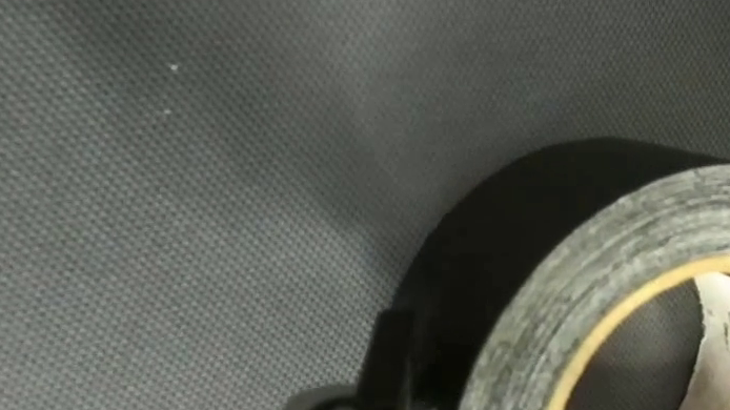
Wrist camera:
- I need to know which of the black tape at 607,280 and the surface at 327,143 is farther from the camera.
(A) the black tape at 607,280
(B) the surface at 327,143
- (B)
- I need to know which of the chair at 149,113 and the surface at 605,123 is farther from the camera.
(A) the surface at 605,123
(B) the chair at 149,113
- (A)
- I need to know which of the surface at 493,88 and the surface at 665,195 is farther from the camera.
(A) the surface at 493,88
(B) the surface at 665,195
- (A)
